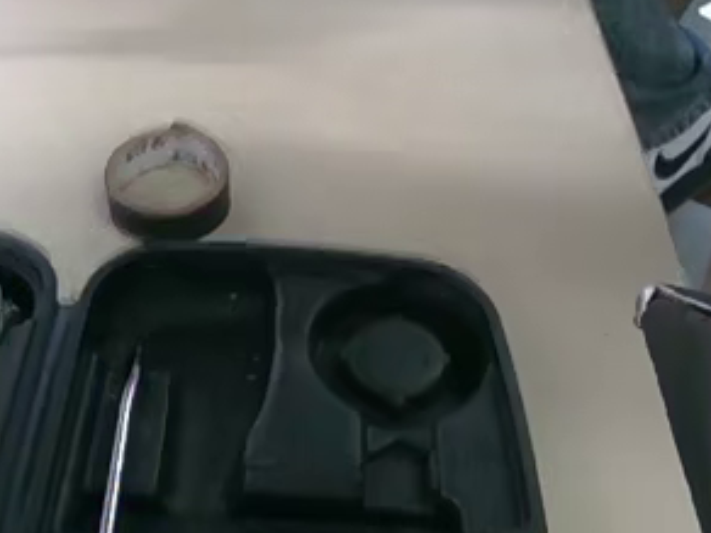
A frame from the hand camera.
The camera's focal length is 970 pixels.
Q: Estimate depth: the surface at (283, 268).
A) 151 mm
B) 317 mm
A: B) 317 mm
Q: Next: depth of the surface at (424, 122) minus depth of the surface at (342, 261).
A) 94 mm
B) 54 mm
C) 18 mm
D) 31 mm
A: A) 94 mm
Q: From the camera, how far is the surface at (332, 125)?
A) 574 mm
B) 407 mm
C) 808 mm
A: B) 407 mm
Q: Could you estimate how far the surface at (171, 237) is from the camera?
A) 41 mm
B) 84 mm
C) 357 mm
D) 173 mm
A: C) 357 mm
Q: Compute the depth of the surface at (6, 446) in camera coordinates.
A) 509 mm
B) 134 mm
C) 261 mm
A: C) 261 mm
Q: Say whether the surface at (308, 303) is located less than 200 mm from the camera that shot this.
A) Yes
B) No
A: B) No
